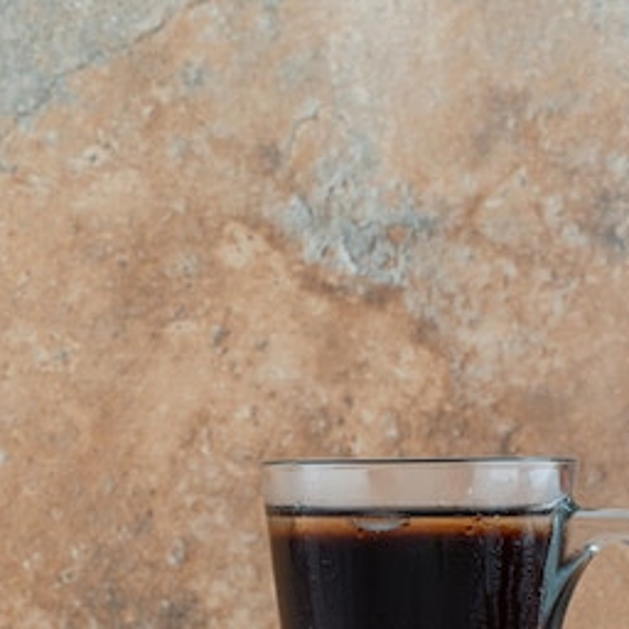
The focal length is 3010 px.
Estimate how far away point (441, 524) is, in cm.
77.9
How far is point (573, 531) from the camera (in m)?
0.81
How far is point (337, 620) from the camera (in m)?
0.79
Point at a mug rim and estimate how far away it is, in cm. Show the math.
Pixel: (418, 482)
Endpoints: (264, 485), (573, 480)
Size in pixels = √((573 − 264)² + (485 − 480)²) = 309 px
Real size ≈ 8.0 cm
Depth = focal length × real size ÷ size in pixels = 3010 × 8.0 ÷ 309 = 77.9 cm
